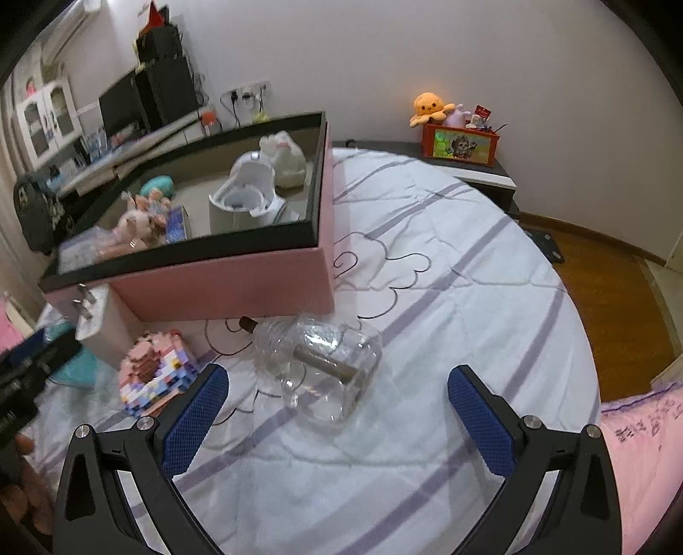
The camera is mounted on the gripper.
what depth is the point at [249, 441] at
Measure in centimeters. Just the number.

10.0

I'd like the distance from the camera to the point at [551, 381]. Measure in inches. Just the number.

3.8

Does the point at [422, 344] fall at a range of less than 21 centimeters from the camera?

yes

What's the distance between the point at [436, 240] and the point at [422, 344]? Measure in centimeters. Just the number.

7.9

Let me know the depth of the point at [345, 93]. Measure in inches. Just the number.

38.0

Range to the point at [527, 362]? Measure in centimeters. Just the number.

10.6

